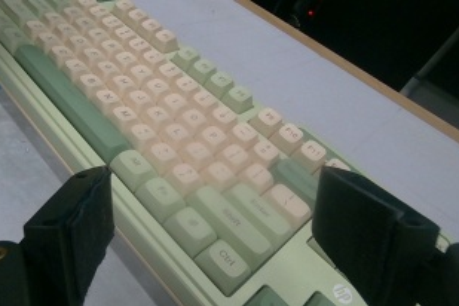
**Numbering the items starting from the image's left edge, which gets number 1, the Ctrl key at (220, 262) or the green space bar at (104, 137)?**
the green space bar

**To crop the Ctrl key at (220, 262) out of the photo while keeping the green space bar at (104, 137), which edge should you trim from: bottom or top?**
bottom

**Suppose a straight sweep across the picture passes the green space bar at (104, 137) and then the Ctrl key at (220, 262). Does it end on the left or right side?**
right

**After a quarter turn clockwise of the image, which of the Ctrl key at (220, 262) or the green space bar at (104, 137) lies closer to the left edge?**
the Ctrl key

